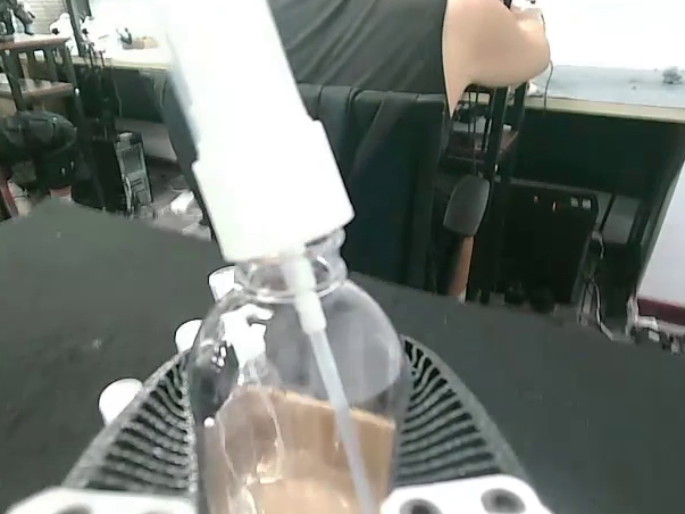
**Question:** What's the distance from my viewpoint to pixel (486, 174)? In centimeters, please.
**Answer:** Maybe 128.5 cm.

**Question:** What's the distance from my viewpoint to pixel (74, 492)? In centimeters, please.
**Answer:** Maybe 7.7 cm.

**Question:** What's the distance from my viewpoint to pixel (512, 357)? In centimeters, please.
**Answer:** Maybe 41.5 cm.

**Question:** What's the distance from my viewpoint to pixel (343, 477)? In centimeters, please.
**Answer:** Maybe 10.3 cm.

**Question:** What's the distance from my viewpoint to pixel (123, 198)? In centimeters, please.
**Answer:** Maybe 222.6 cm.

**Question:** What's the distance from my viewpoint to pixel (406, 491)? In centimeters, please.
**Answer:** Maybe 7.9 cm.

